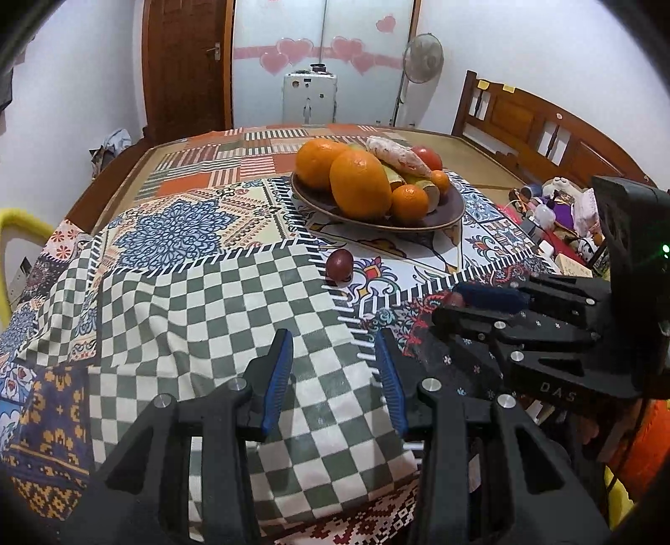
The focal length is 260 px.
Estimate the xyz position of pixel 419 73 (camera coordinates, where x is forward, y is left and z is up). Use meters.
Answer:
(1.364, -0.593, 1.403)

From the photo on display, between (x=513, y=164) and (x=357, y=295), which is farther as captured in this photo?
(x=513, y=164)

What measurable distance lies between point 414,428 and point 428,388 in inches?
0.60

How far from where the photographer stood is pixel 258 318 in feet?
0.531

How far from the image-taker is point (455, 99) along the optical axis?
1.405 m

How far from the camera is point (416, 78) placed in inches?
56.18

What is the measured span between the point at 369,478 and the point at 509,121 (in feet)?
5.486

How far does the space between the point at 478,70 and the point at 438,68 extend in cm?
37.1

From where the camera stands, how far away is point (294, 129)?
1096mm

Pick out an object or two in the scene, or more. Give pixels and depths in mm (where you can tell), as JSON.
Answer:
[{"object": "fan", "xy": [423, 55]}, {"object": "wooden bed headboard", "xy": [545, 126]}, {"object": "brown plate", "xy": [452, 208], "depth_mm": 257}, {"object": "dark red fruit", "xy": [339, 263], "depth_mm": 186}, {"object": "patchwork cloth", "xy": [189, 235], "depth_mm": 222}]

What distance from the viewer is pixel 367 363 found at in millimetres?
144

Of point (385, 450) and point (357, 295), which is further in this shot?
point (357, 295)

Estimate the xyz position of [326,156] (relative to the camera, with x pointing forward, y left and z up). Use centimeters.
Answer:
(23.1, 0.9, 10.9)

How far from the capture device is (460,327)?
0.457ft

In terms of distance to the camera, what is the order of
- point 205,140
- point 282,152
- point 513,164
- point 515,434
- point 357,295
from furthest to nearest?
point 513,164 → point 205,140 → point 282,152 → point 357,295 → point 515,434

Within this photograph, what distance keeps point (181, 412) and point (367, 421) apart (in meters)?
0.093

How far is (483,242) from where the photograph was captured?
0.252 meters

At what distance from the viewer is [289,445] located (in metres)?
0.105
